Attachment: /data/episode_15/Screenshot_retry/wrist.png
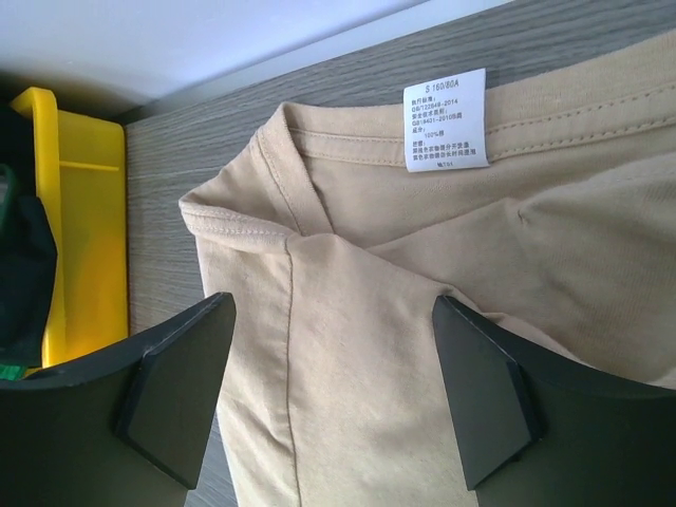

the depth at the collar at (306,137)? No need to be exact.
approx. 186 mm
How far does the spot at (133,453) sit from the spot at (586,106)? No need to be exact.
approx. 142 mm
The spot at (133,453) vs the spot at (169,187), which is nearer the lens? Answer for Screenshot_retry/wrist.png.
the spot at (133,453)
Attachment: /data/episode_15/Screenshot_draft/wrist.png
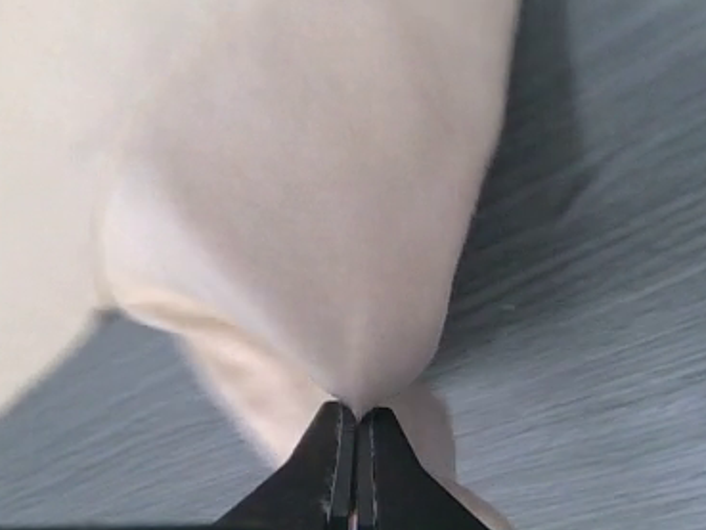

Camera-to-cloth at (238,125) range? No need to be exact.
approx. 230 mm
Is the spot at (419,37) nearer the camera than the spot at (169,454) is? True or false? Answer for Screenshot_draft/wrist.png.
true
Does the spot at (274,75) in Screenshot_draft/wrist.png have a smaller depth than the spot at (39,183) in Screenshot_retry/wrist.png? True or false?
true
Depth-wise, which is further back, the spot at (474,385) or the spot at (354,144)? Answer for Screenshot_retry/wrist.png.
the spot at (354,144)
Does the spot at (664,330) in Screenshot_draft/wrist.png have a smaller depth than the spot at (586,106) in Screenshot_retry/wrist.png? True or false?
false
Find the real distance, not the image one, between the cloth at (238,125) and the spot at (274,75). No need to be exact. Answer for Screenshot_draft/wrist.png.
approx. 19 mm
